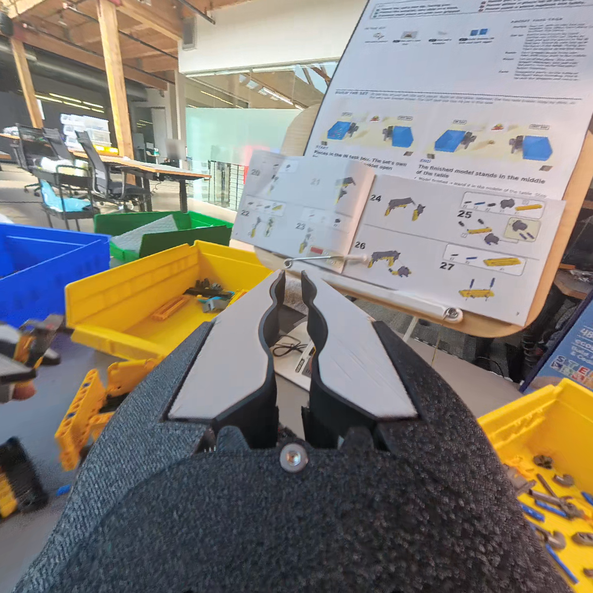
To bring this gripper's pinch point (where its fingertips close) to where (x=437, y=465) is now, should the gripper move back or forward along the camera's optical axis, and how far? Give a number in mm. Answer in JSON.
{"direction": "back", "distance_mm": 99}

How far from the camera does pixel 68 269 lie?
41.2 centimetres

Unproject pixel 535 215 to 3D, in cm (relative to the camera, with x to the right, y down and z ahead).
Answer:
(23.6, -8.0, 24.5)

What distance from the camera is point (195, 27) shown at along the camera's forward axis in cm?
439.4

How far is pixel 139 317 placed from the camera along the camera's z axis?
43.1cm

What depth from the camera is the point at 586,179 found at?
240 millimetres

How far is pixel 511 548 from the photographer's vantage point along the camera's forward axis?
0.136 ft

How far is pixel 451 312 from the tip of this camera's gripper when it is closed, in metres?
0.192

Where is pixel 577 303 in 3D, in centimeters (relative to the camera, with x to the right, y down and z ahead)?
(166.7, 4.3, 147.8)

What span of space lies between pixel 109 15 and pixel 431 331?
6.299m

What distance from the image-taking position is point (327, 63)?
11.556 ft

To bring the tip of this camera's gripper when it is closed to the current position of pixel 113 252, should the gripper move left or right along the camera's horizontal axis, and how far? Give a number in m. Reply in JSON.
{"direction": "left", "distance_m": 0.449}

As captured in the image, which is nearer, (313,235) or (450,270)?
(450,270)

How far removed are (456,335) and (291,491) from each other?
2.304m

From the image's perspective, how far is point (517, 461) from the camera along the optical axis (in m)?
0.288

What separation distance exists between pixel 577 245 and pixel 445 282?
229.5cm

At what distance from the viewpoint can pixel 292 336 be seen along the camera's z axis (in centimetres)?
45.4

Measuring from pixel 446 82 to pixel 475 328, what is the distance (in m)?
0.287

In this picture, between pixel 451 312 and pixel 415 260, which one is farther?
pixel 415 260

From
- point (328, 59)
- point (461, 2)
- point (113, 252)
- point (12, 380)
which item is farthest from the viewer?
point (328, 59)

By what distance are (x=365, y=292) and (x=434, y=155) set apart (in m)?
0.175

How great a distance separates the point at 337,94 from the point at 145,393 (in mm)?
407

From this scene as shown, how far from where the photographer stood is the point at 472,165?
27.1cm

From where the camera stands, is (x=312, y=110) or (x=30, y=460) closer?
(x=30, y=460)

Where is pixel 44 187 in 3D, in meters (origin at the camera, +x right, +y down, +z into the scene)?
(-2.030, -0.875, 2.000)

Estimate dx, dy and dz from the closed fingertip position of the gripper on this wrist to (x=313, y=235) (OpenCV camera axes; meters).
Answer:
(0.021, -0.061, 0.153)

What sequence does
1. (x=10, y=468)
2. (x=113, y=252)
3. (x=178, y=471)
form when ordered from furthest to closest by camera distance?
(x=113, y=252)
(x=10, y=468)
(x=178, y=471)
